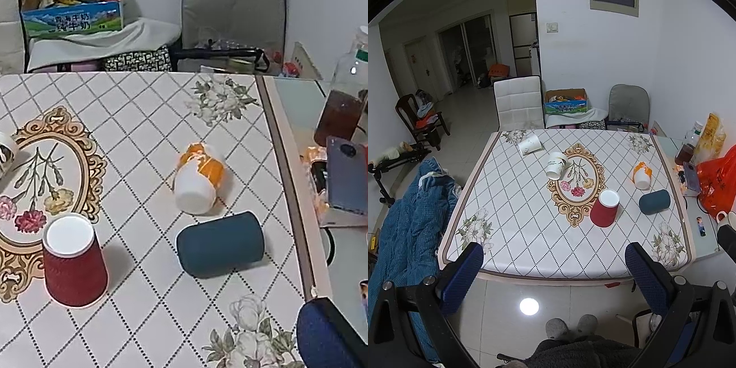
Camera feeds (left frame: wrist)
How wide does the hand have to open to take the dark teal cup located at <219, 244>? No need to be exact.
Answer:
I'd say 77 mm.
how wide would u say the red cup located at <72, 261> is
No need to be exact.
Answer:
Looks like 75 mm.
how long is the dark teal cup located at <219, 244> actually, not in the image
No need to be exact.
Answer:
My estimate is 120 mm.
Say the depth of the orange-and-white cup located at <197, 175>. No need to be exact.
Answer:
615 mm, roughly.
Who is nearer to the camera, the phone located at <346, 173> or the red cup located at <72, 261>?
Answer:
The red cup, I think.
